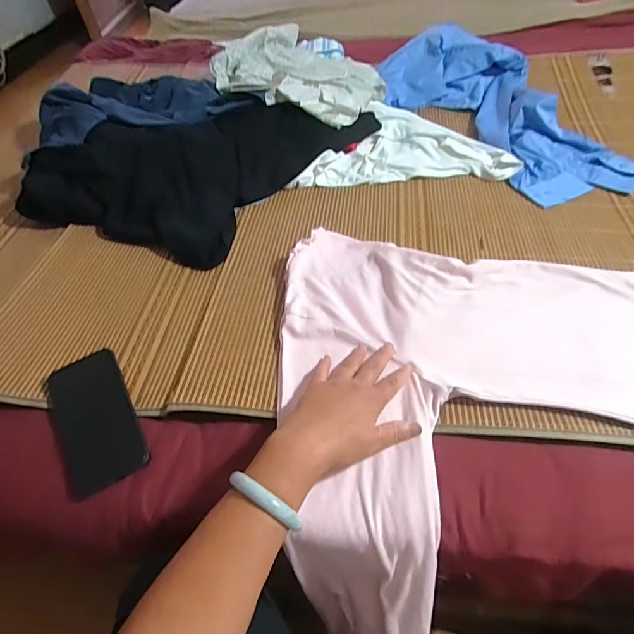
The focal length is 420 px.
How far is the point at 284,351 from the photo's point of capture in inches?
20.56

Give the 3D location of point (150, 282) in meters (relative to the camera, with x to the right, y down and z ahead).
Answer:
(-0.246, -0.051, 0.618)

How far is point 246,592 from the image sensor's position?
0.325 m

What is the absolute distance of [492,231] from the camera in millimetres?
671

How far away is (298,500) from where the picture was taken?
35.8 cm

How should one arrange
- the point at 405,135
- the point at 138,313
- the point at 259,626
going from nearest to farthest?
1. the point at 259,626
2. the point at 138,313
3. the point at 405,135

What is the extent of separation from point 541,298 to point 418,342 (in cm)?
18.5

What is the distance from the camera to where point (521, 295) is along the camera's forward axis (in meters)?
0.563

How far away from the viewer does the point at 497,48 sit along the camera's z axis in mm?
938

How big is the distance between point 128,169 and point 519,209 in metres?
0.666

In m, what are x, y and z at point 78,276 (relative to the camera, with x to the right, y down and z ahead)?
(-0.354, -0.060, 0.620)

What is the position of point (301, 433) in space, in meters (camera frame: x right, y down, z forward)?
(-0.014, 0.104, 0.374)

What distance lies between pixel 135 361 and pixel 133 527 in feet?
0.635

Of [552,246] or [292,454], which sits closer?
[292,454]

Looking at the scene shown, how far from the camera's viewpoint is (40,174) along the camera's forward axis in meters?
0.717

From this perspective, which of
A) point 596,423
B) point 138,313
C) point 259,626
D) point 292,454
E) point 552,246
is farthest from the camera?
point 552,246

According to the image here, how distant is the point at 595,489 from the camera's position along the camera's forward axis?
416 mm

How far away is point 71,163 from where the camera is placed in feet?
2.355

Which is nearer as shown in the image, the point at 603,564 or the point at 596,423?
the point at 603,564

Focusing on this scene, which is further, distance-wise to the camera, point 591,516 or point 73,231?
point 73,231

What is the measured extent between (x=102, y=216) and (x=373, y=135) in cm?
53.6

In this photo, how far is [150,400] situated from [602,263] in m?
0.656

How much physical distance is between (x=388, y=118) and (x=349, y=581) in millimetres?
819
